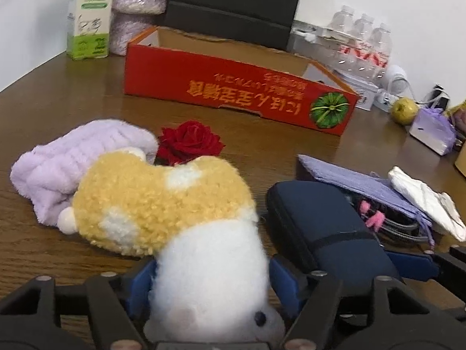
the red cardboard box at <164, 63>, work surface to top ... 7.2 cm
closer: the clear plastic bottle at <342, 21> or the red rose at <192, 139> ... the red rose
